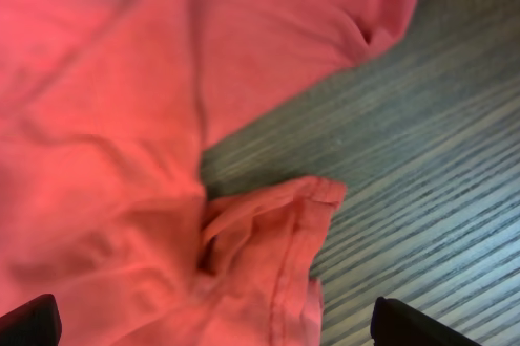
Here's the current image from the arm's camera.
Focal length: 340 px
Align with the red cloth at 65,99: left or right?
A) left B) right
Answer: A) left
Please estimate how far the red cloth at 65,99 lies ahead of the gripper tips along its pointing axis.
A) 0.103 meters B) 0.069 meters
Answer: A) 0.103 meters
